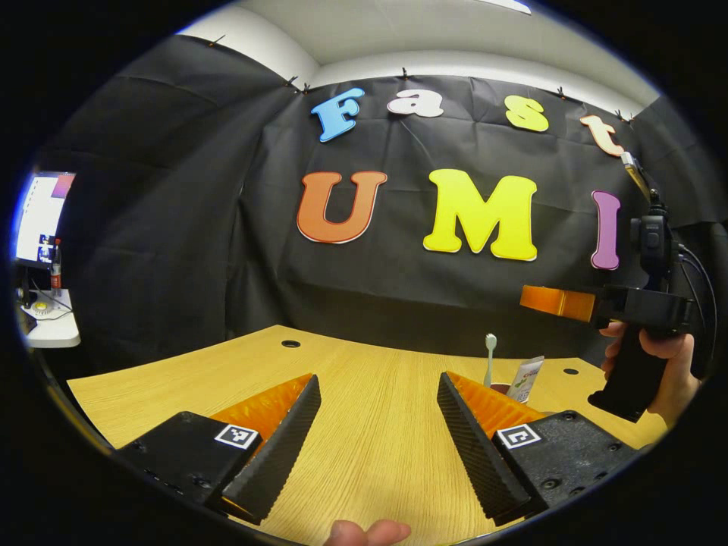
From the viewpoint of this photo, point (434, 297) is 66cm away.
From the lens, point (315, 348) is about 59cm away.
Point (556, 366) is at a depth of 49cm.
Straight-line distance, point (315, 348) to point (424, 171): 66cm.
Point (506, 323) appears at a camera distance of 60cm.
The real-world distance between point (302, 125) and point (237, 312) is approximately 83cm.
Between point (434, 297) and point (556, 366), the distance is 46cm.
